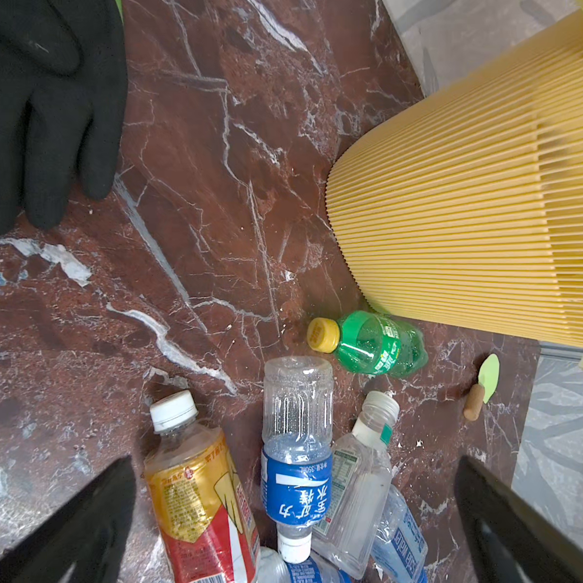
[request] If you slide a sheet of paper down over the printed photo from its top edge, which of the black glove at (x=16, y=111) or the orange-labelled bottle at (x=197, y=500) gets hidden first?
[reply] The black glove
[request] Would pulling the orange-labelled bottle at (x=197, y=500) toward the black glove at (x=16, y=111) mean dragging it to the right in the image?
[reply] No
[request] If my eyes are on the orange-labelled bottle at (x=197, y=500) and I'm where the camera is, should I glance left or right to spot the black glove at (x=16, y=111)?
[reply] Left
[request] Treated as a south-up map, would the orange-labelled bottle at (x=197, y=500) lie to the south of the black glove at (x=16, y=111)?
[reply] No
